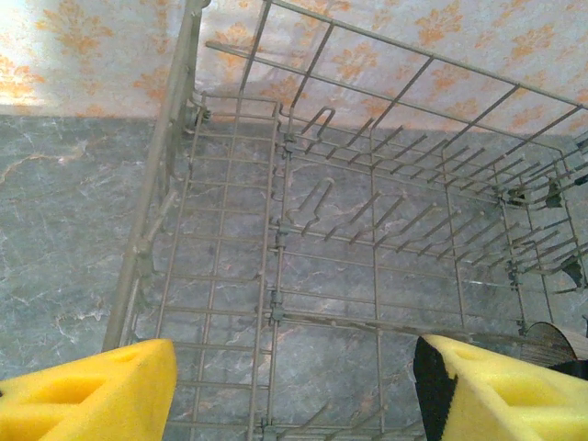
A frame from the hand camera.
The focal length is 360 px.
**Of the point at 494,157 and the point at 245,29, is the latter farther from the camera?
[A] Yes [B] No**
B

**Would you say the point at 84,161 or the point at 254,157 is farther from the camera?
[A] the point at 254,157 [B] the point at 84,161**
A

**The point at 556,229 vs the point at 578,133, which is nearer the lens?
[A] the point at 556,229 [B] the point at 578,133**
A

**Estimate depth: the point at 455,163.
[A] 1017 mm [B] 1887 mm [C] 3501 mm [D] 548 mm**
D

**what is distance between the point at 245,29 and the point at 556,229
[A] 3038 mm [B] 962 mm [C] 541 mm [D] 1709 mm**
C

